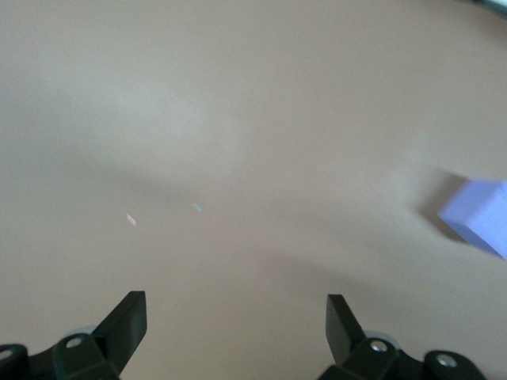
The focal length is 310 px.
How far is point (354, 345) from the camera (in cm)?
11.2
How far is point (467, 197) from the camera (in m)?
0.356
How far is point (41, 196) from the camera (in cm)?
40.1
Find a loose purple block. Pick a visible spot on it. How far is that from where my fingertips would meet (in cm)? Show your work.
Where the fingertips would meet: at (236, 309), depth ≈ 16.4 cm
Loose purple block: at (479, 218), depth ≈ 32.2 cm
Forward = object depth - fingertip depth = 32.2 - 16.4 = 15.8 cm
Right of the fingertips ≈ 24.7 cm
Down from the fingertips ≈ -3.6 cm
Straight-line distance = sqrt(forward^2 + right^2 + down^2) = sqrt(15.8^2 + 24.7^2 + (-3.6)^2) = 29.5 cm
